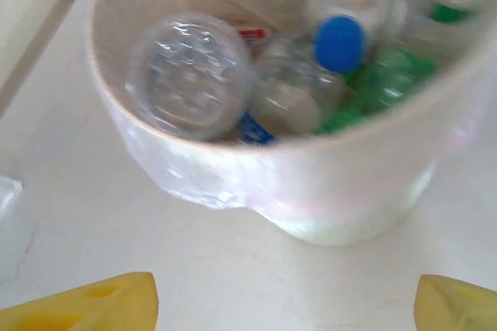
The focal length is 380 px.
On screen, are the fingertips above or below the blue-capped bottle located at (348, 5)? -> below
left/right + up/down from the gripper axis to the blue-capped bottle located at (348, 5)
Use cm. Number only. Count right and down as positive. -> 4.1, -4.8
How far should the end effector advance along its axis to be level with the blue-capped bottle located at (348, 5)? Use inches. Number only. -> 7.8
